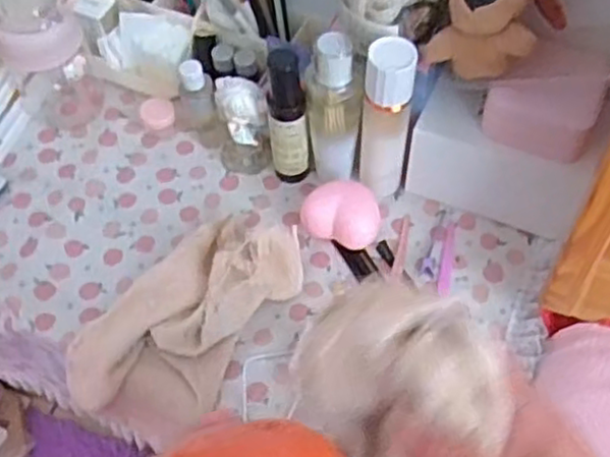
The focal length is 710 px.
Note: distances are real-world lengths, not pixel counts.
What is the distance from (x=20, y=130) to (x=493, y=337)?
540mm

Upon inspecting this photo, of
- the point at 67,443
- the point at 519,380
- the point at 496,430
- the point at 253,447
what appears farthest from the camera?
the point at 67,443

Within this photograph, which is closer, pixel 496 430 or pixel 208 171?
pixel 496 430

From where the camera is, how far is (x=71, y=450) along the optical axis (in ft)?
3.60

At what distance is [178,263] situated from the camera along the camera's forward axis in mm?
662

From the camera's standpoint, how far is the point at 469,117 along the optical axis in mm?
681

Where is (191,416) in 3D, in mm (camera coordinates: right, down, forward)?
(-98, 164, 622)

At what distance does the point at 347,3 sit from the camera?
625mm

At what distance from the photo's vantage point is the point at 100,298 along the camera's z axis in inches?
26.91

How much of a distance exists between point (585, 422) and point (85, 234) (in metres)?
0.50

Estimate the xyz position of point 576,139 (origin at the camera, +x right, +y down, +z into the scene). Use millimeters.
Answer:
(243, -79, 626)

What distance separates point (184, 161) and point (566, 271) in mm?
414

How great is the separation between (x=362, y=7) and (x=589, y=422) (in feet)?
1.29

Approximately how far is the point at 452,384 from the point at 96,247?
0.51 m

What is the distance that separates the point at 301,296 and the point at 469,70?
0.26 meters

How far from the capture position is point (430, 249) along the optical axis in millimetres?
700

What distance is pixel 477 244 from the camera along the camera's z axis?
70.3 centimetres

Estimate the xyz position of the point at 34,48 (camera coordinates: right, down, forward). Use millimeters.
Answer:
(-256, -171, 716)

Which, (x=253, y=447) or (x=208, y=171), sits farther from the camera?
(x=208, y=171)

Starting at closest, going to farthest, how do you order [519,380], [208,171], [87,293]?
[519,380], [87,293], [208,171]

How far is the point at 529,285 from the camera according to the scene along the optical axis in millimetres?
672

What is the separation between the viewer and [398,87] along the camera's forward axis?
607 millimetres
